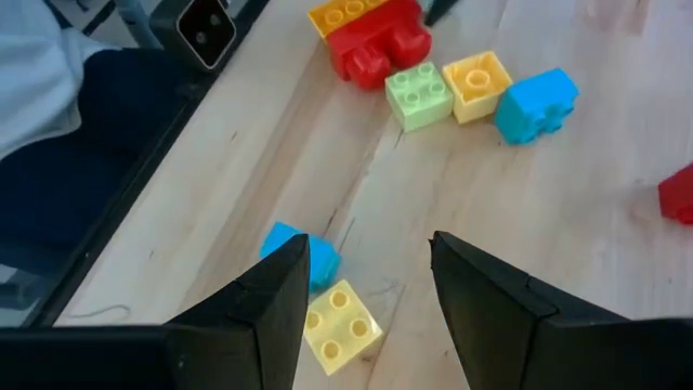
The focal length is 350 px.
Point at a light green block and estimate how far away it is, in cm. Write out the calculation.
Pixel: (419, 95)
Edges: (392, 109), (445, 84)
Span in the image = sqrt((445 - 392)**2 + (109 - 84)**2) = 59 px
Actual span ~ 3.4 cm
Depth = focal length * actual span / span in the image = 350 * 3.4 / 59 = 20.2 cm
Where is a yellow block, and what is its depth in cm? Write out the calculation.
Pixel: (342, 329)
Edges: (316, 299), (356, 354)
Span in the image = sqrt((356 - 316)**2 + (354 - 299)**2) = 68 px
Actual span ~ 3.1 cm
Depth = focal length * actual span / span in the image = 350 * 3.1 / 68 = 16.0 cm
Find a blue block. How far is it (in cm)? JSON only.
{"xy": [537, 101], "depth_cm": 18.4}
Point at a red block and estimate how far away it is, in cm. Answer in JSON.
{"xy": [381, 43], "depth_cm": 23.1}
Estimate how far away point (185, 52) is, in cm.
24.0
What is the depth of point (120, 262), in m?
0.219
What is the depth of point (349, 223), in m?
0.206
